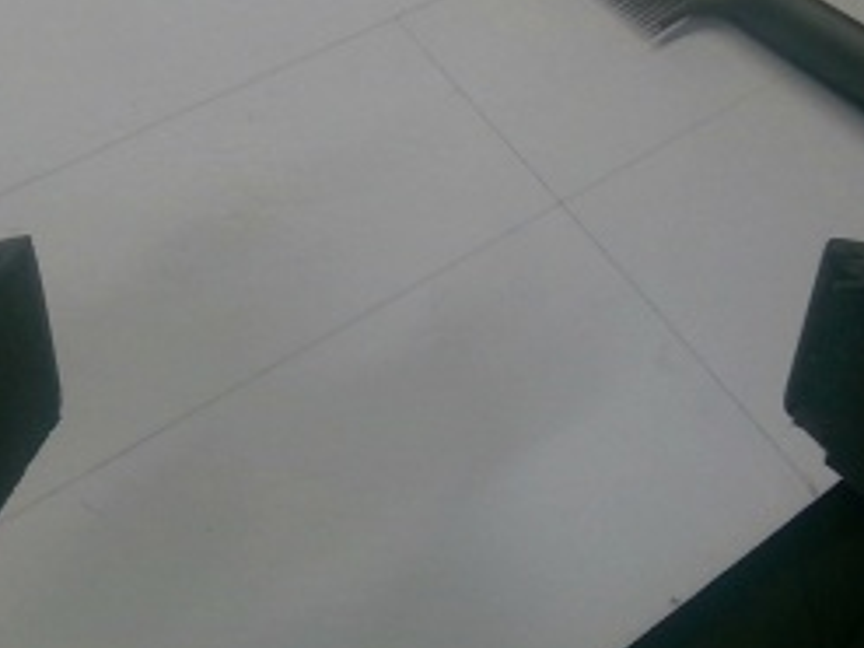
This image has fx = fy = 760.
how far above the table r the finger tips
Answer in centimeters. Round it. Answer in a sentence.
The drop is 10 cm.

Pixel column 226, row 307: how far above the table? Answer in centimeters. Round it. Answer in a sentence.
It's 0 cm up.

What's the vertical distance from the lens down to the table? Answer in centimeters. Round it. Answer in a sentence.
The camera is at 19 cm.

